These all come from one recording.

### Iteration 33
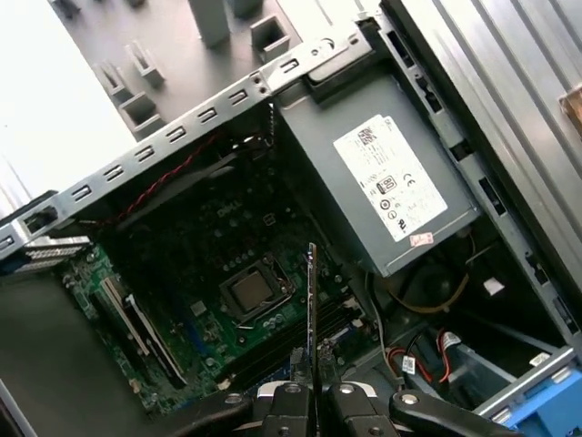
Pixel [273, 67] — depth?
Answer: 8.8 inches

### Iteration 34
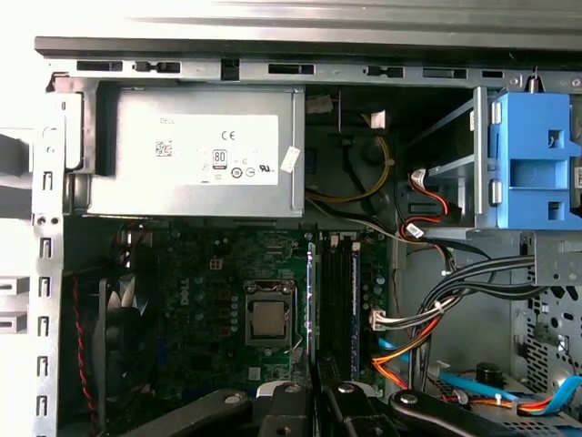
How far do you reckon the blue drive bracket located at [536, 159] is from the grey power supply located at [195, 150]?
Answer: 8.0 inches
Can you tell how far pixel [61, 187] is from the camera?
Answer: 8.0 inches
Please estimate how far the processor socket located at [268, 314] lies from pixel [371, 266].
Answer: 4.4 inches
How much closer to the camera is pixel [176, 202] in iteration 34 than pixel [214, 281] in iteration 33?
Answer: 6.0 inches

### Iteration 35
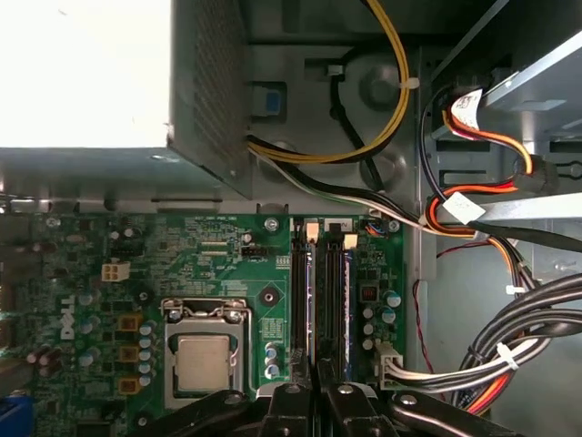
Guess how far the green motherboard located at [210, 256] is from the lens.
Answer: 8.5 inches
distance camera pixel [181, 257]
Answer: 8.5 inches
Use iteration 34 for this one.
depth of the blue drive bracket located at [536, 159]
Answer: 8.4 inches
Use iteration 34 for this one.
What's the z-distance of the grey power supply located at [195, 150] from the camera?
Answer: 8.6 inches

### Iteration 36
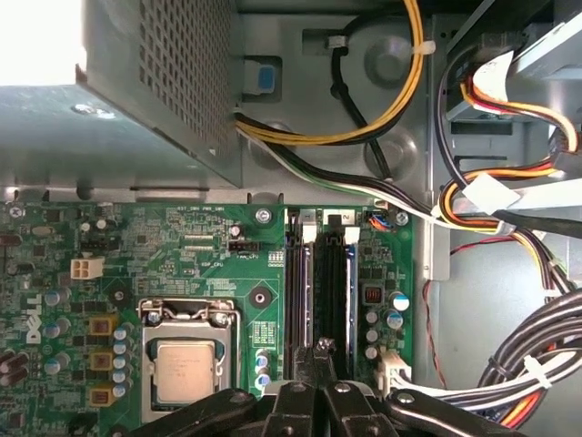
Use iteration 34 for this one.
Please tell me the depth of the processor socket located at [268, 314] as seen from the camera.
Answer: 13.9 inches
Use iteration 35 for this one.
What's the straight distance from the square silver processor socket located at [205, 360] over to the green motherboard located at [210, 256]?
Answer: 2.4 inches
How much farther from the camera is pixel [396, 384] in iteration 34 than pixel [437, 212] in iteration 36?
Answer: 7.2 inches
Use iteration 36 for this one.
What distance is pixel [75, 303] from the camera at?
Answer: 7.5 inches
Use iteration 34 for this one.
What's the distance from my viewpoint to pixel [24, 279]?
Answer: 13.7 inches
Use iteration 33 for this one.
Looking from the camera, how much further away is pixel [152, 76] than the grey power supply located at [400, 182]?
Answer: 4.9 inches
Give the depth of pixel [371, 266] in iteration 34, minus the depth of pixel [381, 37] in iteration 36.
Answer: 6.4 inches
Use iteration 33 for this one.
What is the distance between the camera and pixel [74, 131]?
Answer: 14.9 inches
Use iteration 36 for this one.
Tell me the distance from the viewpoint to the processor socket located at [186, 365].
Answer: 7.3 inches
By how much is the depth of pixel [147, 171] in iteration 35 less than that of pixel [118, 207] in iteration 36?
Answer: 3.2 inches
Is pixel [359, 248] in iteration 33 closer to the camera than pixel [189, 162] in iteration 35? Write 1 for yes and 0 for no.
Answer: 0
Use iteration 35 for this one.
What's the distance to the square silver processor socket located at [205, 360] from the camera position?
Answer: 8.2 inches
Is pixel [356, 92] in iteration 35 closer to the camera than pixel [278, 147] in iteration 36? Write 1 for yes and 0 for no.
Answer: 0
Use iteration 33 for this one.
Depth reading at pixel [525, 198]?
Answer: 8.9 inches
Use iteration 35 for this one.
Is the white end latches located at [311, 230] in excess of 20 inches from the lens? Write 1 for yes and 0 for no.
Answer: 0
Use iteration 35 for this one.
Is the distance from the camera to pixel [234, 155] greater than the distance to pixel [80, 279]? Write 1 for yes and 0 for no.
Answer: 0
